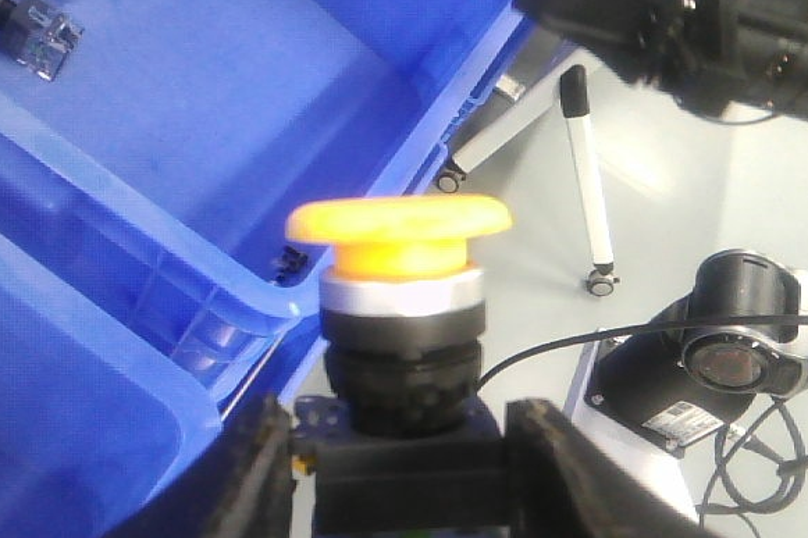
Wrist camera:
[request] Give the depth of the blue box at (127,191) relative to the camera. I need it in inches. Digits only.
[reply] 11.0
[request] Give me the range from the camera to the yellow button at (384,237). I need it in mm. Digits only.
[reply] 98
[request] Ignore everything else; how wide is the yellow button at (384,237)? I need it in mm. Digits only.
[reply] 12
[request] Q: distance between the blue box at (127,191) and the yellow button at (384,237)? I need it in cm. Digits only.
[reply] 21.3
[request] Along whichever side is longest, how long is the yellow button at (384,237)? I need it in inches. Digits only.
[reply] 1.2
